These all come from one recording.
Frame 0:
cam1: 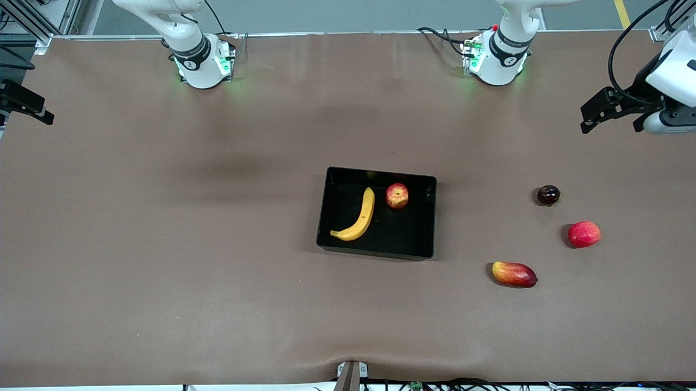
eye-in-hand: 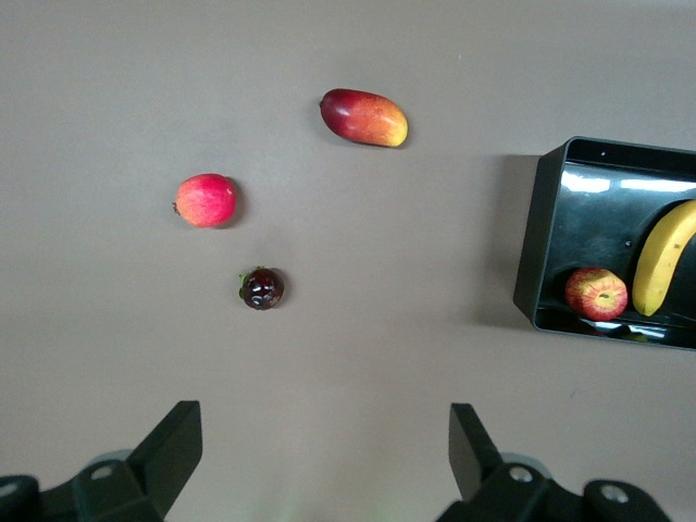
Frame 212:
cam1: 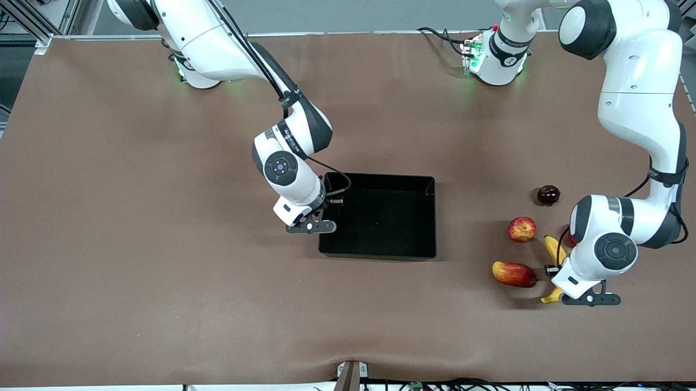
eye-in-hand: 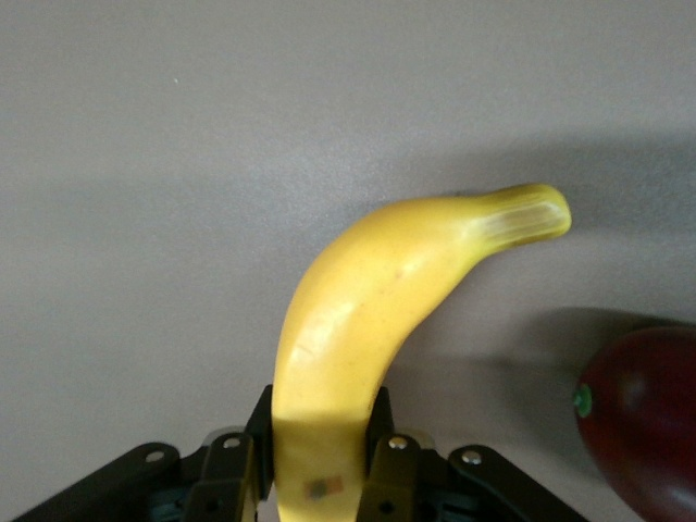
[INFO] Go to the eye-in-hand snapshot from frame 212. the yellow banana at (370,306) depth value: 11.7 cm
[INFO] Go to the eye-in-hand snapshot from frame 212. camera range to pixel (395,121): 15.7 cm
